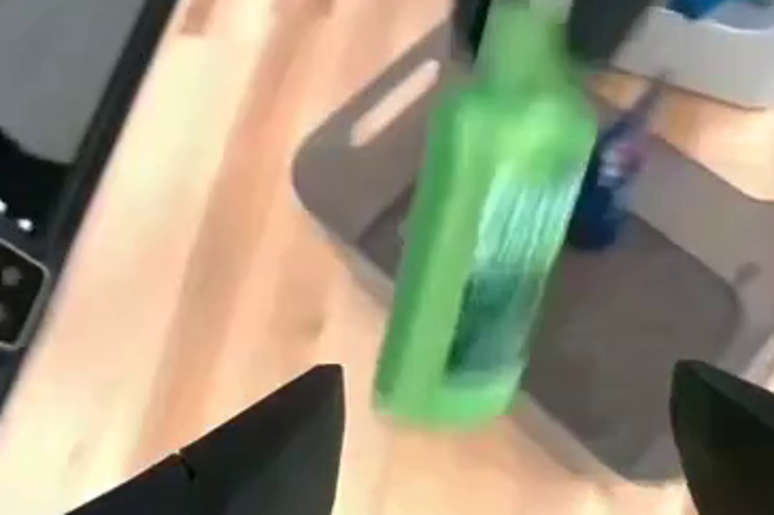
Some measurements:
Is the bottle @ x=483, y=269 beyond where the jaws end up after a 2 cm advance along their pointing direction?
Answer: yes
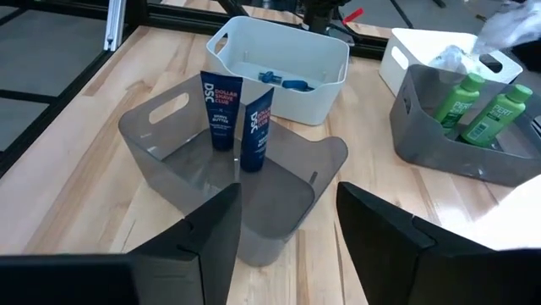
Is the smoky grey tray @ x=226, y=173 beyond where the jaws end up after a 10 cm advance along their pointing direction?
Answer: yes
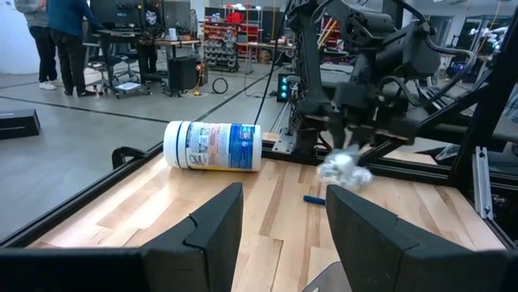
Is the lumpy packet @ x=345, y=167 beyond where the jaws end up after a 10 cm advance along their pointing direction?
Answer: yes
